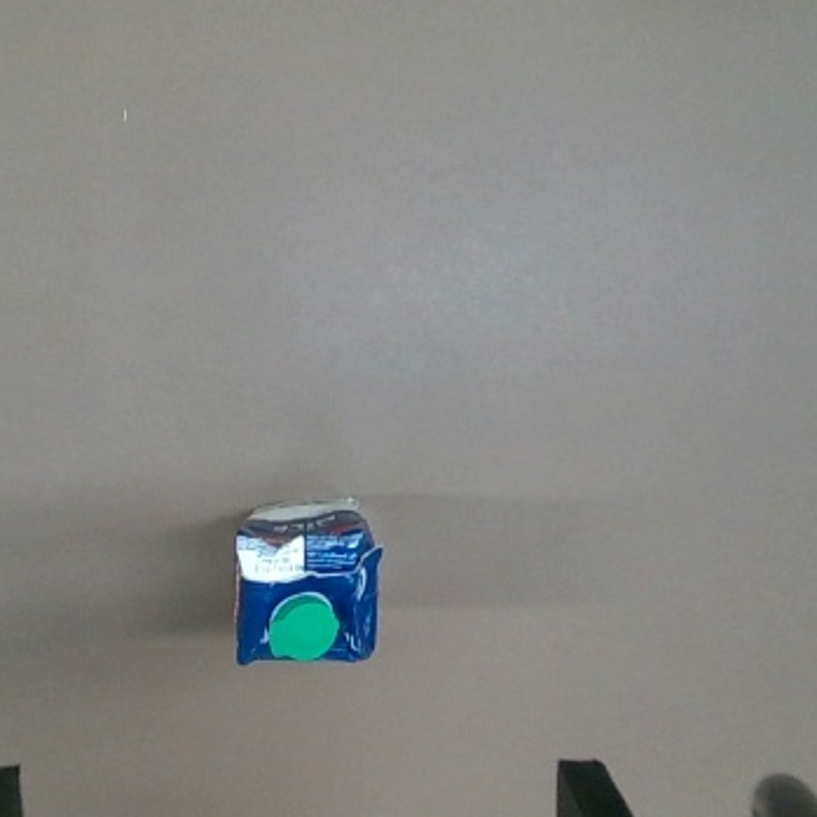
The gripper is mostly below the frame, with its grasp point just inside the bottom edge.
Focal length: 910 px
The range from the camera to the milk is 44 centimeters.
